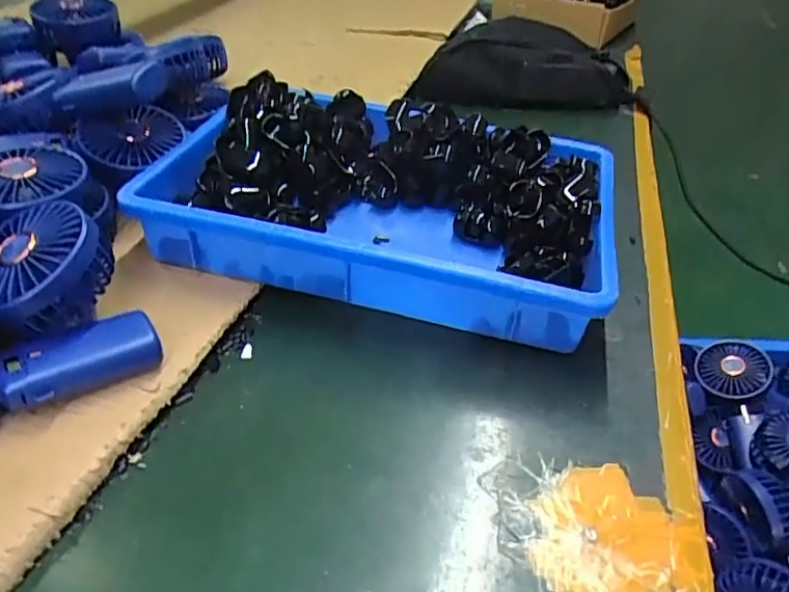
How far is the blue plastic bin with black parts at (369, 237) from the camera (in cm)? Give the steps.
Endpoints: (124, 187), (618, 300)
Physical size: about 44.3 cm
Apparent size = sqrt((618 - 124)^2 + (300 - 187)^2) = 507 px
Focal length: about 600 px
Depth = focal length * physical size / apparent size = 600 * 44.3 / 507 = 52.4 cm
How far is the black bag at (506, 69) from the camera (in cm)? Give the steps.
Endpoints: (409, 90), (632, 100)
Physical size: about 30.7 cm
Apparent size = sqrt((632 - 409)^2 + (100 - 90)^2) = 223 px
Depth = focal length * physical size / apparent size = 600 * 30.7 / 223 = 82.6 cm
